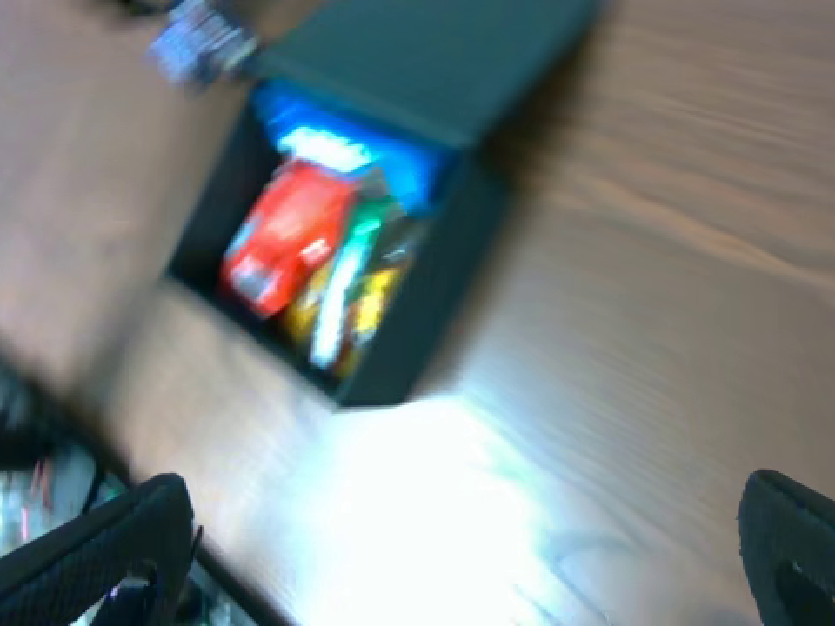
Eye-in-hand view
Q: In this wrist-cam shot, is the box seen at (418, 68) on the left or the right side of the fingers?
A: Left, that's it.
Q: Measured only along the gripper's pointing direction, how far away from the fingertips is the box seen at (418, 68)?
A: 13.2 in or so.
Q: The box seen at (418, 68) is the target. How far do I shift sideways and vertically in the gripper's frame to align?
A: Go 1.1 in to the left and 2.4 in up.
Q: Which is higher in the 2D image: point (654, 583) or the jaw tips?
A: The jaw tips are higher in the 2D image.
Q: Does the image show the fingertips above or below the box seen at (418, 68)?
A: The fingertips appear below the box seen at (418, 68) in the image.
